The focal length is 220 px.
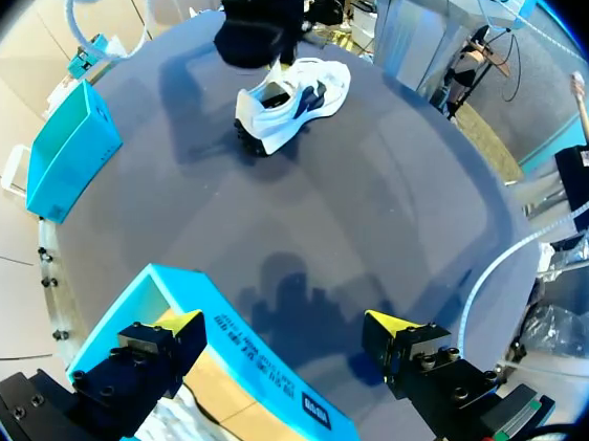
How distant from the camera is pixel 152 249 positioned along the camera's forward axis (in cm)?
33.7

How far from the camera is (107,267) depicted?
0.325m

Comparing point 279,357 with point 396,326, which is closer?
point 396,326

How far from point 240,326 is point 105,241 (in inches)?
13.72

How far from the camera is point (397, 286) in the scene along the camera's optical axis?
0.319 m

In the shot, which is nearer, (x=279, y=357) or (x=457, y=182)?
(x=279, y=357)

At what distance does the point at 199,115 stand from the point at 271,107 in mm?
178

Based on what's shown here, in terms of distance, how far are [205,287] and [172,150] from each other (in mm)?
297

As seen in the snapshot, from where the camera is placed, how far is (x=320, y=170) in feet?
1.235

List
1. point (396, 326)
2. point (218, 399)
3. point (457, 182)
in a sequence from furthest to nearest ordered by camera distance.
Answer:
point (457, 182) > point (218, 399) > point (396, 326)

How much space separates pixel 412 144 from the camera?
0.398 meters

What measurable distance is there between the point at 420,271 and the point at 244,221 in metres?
0.307

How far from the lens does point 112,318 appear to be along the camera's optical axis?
0.579 feet

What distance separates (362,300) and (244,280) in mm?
183

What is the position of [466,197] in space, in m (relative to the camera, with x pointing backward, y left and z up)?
(-0.365, -0.367, 0.053)

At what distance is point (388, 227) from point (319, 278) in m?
0.143

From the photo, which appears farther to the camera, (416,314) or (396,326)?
(416,314)

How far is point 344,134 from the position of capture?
400 mm

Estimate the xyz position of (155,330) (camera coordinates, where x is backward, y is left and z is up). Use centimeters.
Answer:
(-6.5, 5.3, -4.2)

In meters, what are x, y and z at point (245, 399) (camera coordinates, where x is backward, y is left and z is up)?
(-0.263, 0.075, -0.286)

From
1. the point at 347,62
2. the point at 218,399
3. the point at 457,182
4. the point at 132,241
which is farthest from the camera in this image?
the point at 347,62

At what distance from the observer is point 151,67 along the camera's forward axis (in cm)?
51.5

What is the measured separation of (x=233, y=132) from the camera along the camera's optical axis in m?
0.403
